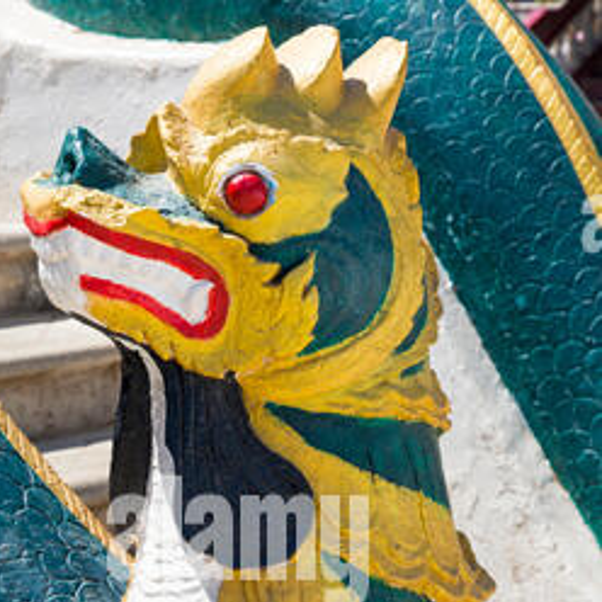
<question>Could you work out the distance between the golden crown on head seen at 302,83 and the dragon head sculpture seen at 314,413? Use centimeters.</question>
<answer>32.5 cm</answer>
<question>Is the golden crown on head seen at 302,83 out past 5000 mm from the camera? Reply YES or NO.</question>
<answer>NO</answer>
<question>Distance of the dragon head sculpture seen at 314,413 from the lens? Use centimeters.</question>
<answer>245.9 cm</answer>
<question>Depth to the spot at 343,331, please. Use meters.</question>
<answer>2.425 m</answer>
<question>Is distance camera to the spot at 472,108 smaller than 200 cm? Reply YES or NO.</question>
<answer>NO</answer>
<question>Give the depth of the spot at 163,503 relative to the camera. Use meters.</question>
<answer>2.474 m</answer>
